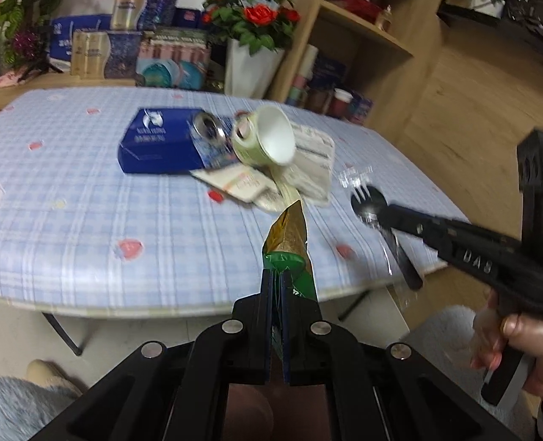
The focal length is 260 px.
- Is the camera closer to the surface at (210,11) than to the blue box @ (158,141)?
- no
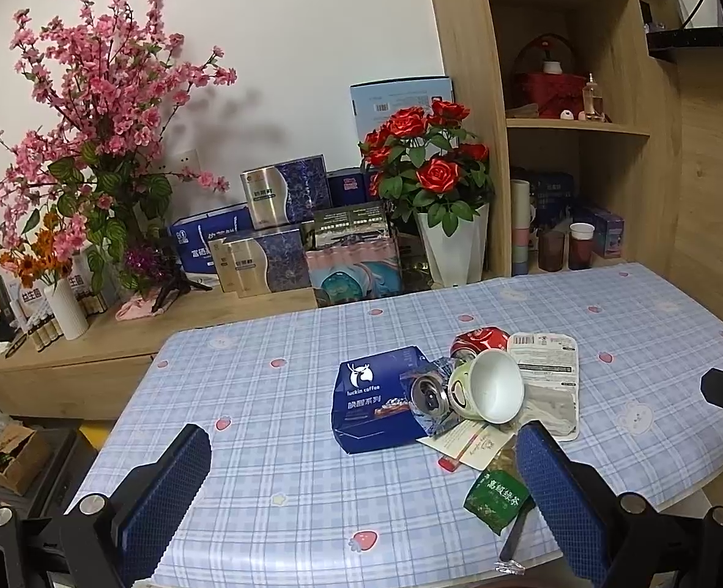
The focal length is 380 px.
- Is the camera closer to the surface at (628,327) than to the checked tablecloth table @ (252,461)?
- no
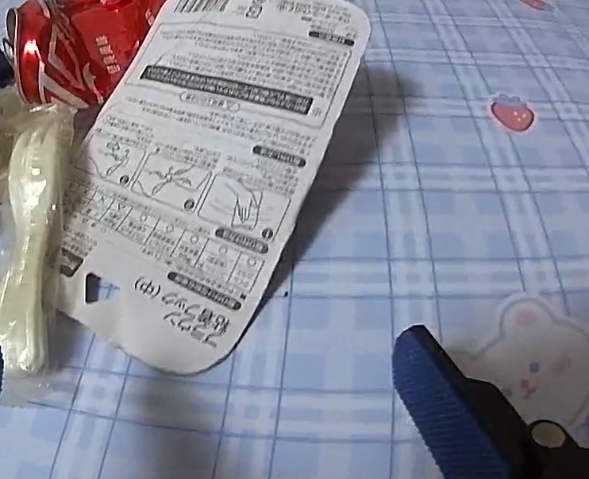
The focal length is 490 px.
- Is the camera closer to the tablecloth @ (555,196) than to the surface at (302,334)?
- no
